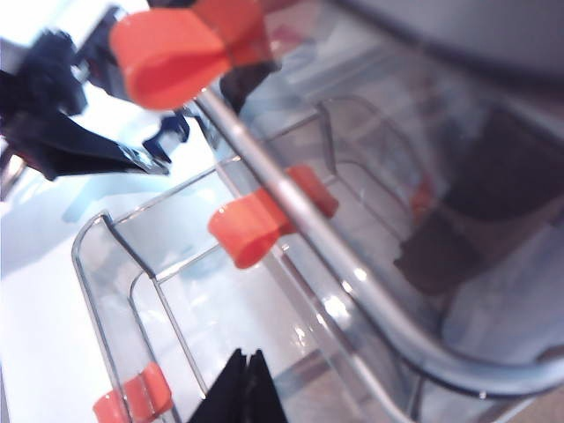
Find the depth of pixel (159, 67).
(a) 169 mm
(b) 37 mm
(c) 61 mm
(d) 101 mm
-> c
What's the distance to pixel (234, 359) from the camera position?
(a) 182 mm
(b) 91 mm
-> b
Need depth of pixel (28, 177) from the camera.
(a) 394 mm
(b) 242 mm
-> a
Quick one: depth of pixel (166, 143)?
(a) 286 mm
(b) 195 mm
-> a
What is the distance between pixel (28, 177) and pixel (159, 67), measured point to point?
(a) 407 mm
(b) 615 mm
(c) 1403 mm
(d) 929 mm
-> a
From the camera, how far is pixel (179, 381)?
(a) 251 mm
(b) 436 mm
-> a
